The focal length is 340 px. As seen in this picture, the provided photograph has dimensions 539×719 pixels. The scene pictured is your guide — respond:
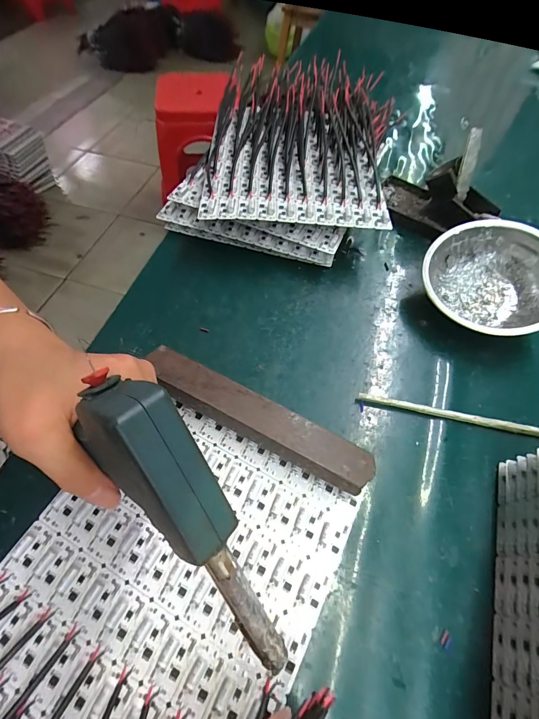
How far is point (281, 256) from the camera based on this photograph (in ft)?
1.250

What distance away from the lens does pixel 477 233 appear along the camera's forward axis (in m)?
0.354

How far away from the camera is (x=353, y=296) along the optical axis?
1.192ft

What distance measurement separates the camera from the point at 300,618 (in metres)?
0.222

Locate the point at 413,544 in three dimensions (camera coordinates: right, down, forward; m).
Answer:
(0.104, 0.134, 0.248)

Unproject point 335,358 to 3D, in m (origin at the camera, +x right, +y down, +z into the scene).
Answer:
(0.062, -0.001, 0.323)

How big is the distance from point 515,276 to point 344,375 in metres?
0.214

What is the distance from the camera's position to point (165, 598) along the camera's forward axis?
0.224 metres

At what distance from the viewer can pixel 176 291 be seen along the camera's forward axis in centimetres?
35.7

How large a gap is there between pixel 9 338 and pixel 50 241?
4.232 feet

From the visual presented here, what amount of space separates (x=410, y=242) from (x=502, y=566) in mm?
336

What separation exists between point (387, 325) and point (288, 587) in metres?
0.243

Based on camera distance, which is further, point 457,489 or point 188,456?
point 457,489

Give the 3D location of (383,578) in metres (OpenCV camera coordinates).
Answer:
(0.078, 0.150, 0.236)

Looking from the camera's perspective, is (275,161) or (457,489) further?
(275,161)

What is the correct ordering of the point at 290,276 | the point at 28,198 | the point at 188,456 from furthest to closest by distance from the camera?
1. the point at 28,198
2. the point at 290,276
3. the point at 188,456

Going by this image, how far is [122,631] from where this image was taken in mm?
213

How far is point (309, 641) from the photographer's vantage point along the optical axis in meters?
0.216

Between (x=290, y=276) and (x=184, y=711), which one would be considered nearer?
(x=184, y=711)

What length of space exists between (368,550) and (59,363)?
0.779ft

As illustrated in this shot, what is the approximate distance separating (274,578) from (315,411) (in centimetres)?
12.6

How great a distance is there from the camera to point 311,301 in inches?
14.03

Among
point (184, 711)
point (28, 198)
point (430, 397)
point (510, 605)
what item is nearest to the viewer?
point (184, 711)
